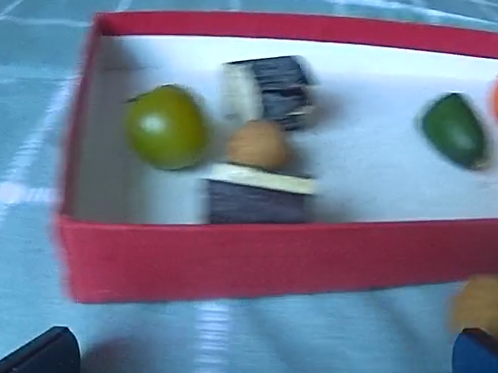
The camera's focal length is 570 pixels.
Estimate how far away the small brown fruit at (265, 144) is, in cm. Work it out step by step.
True size ≈ 2.3 cm
Endpoints: (229, 138), (289, 149)
Size in the image = √((289 − 229)² + (149 − 138)²) = 61 px
Depth = focal length × true size ÷ size in the image = 570 × 2.3 ÷ 61 = 21.5 cm
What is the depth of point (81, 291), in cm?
16.3
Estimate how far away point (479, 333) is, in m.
0.129
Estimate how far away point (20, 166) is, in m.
0.229
